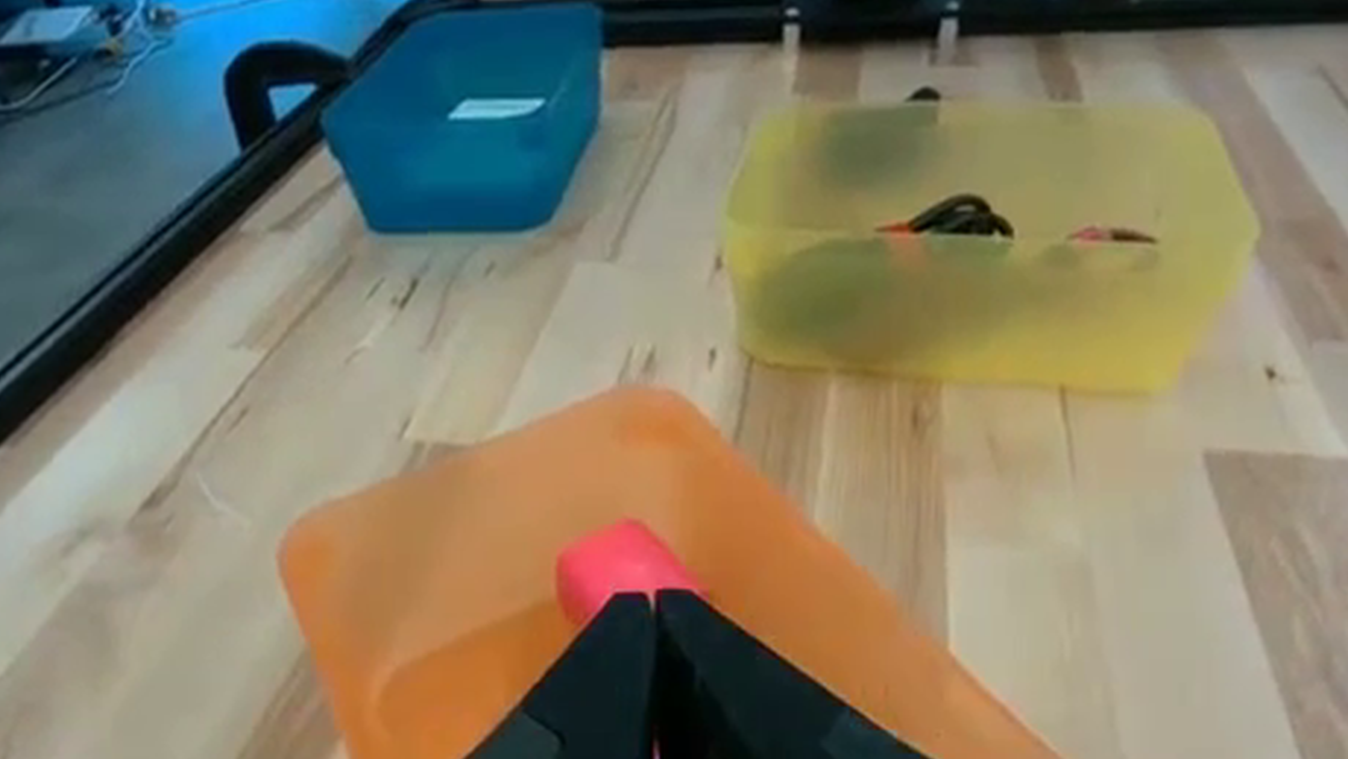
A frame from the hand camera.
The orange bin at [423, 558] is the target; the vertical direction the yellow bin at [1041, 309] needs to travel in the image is down.
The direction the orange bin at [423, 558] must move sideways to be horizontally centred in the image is right.
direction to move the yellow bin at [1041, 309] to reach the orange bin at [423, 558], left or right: left
